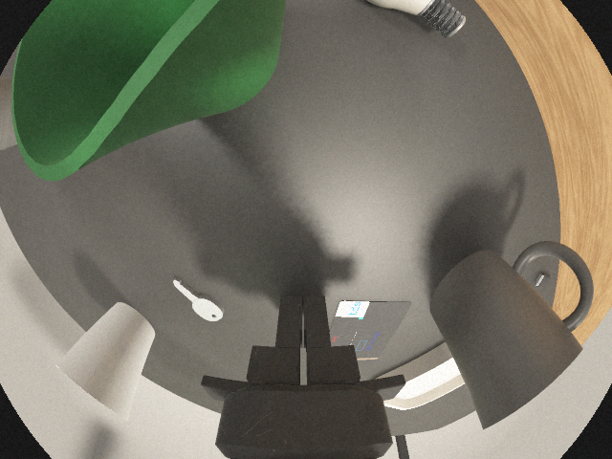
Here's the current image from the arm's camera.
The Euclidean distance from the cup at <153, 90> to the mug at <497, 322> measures 145 mm.
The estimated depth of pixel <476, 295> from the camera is 92 mm.
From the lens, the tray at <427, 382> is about 204 mm away.
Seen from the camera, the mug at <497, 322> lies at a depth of 71 mm.
